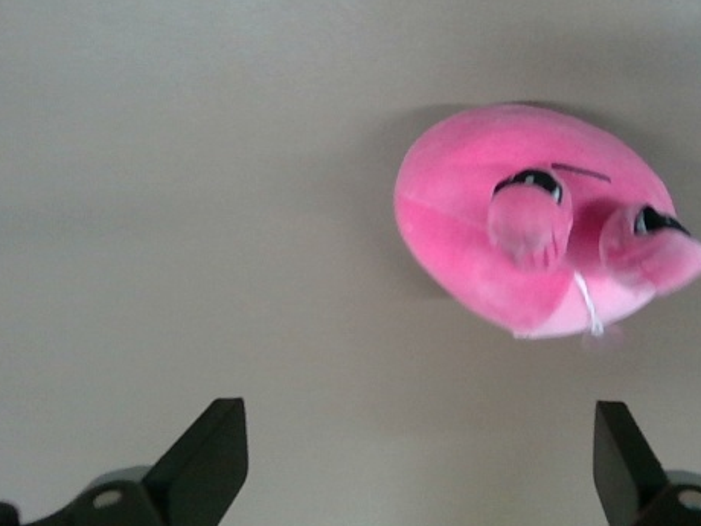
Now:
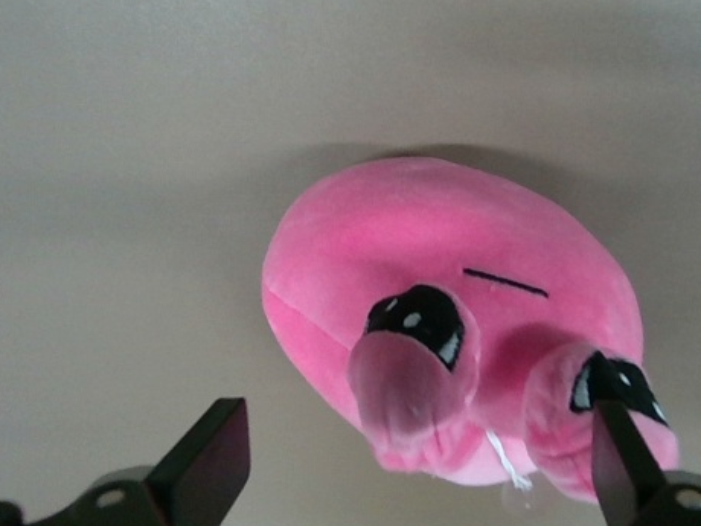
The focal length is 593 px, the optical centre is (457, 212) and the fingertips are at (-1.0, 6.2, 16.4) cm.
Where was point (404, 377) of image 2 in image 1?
[532, 206]
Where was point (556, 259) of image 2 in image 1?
[614, 159]
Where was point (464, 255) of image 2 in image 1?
[551, 156]
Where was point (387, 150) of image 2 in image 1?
[479, 105]
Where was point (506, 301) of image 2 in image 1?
[583, 184]
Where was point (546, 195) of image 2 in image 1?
[602, 128]
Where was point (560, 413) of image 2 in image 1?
[627, 237]
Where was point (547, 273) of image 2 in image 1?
[609, 167]
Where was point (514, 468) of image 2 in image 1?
[594, 308]
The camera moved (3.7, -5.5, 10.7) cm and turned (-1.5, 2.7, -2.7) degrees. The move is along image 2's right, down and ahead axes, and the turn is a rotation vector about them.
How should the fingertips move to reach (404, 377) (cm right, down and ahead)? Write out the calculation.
Match in image 1: (532, 206)
Lens distortion: small
Corrected for the turn = (532, 206) rotated by (1.5, -2.7, 2.7) degrees = (504, 193)
Parallax in y = 193 - 377 = -184 px
Pixels from centre = 193 - 212 = -19 px
Depth = (focal length · move down - pixels from centre · move ahead) / parallax = (593 · (-5.5) - (-19) · 10.7) / (-184) = (-3261.5 - (-203.3)) / (-184) = -3058.2 / (-184) = 16.6 cm
Right of the camera = (x - centre x) · depth / focal length = (404 - 457) · 16.6 / 593 = -1.5 cm
Down from the camera = (y - centre y) · depth / focal length = (377 - 212) · 16.6 / 593 = 4.6 cm
Offset = (right, down, depth) - fingertips = (-1.5, 4.6, 16.6) - (-1.0, 6.2, 16.4) = (-0.5, -1.6, 0.2) cm
If I closed now, would that point be between the fingertips? maybe
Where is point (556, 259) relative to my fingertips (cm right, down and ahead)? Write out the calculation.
Match in image 1: (614, 159)
Lens distortion: small
Corrected for the turn = (614, 159) rotated by (1.5, -2.7, 2.7) degrees = (587, 151)
Parallax in y = 151 - 259 = -108 px
Pixels from centre = 151 - 212 = -61 px
Depth = (focal length · move down - pixels from centre · move ahead) / parallax = (593 · (-5.5) - (-61) · 10.7) / (-108) = (-3261.5 - (-652.7)) / (-108) = -2608.8 / (-108) = 24.2 cm
Right of the camera = (x - centre x) · depth / focal length = (556 - 457) · 24.2 / 593 = 4.0 cm
Down from the camera = (y - centre y) · depth / focal length = (259 - 212) · 24.2 / 593 = 1.9 cm
Offset = (right, down, depth) - fingertips = (4.0, 1.9, 24.2) - (-1.0, 6.2, 16.4) = (5.0, -4.3, 7.8) cm
If I closed now, would that point be between the fingertips? no
